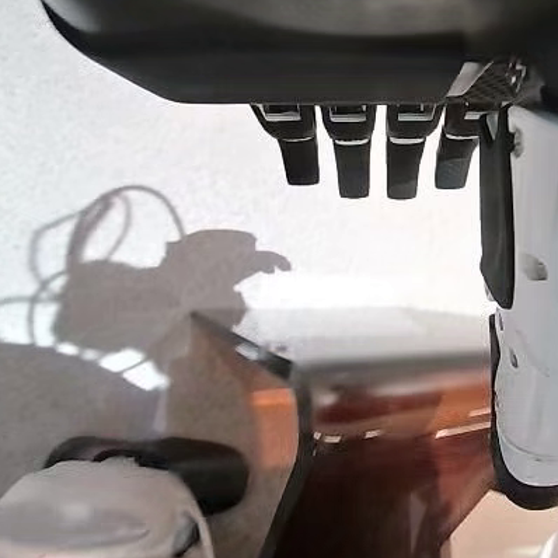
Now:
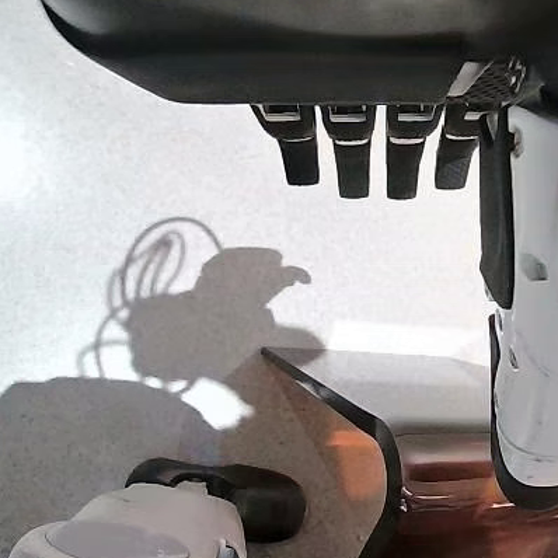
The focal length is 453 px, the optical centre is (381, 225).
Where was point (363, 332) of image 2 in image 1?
[302, 286]
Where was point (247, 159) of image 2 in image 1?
[157, 106]
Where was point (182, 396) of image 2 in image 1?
[100, 362]
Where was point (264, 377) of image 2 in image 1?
[197, 342]
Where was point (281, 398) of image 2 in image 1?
[217, 363]
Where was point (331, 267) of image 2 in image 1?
[262, 220]
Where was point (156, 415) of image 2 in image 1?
[74, 390]
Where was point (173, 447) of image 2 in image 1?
[97, 422]
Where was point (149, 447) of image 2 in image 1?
[69, 425]
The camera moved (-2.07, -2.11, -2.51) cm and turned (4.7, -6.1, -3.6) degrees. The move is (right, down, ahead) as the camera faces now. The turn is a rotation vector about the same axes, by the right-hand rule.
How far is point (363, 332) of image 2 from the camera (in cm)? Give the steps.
Same point in image 1: (302, 286)
Lens distortion: small
Without the rotation = (302, 286) rotated by (-4.7, 6.1, 3.6) degrees = (345, 320)
Disparity in x = 345 - 363 = -18 px
Pixels from centre = 345 - 381 = -36 px
Depth = (focal length * move right - pixels from centre * move ahead) / disparity = (453 * (-2.07) - (-36) * (-2.51)) / (-18) = (-937.71 - 90.36) / (-18) = -1028.07 / (-18) = 57.1 cm
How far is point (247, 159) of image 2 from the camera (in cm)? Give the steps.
Same point in image 1: (157, 106)
Lens distortion: small
Without the rotation = (157, 106) rotated by (-4.7, 6.1, 3.6) degrees = (224, 138)
Disparity in x = 224 - 247 = -23 px
Pixels from centre = 224 - 381 = -157 px
Depth = (focal length * move right - pixels from centre * move ahead) / disparity = (453 * (-2.07) - (-157) * (-2.51)) / (-23) = (-937.71 - 394.07) / (-23) = -1331.78 / (-23) = 57.9 cm
